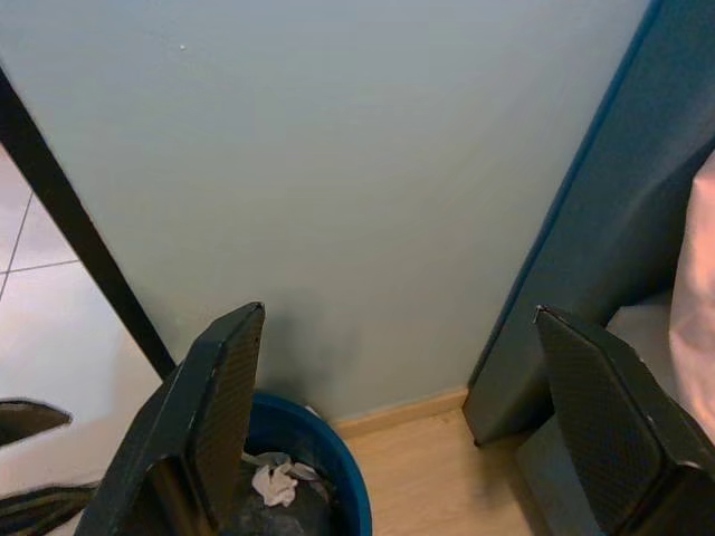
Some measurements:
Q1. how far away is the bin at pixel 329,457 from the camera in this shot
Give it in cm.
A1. 57.9 cm or so.

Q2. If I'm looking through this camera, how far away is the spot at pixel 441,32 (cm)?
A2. The camera is 30.1 cm from the spot at pixel 441,32.

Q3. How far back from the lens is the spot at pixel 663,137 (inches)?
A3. Estimated at 12.8 in.

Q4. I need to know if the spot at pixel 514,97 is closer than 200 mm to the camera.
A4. no

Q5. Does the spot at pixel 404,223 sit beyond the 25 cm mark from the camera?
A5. yes

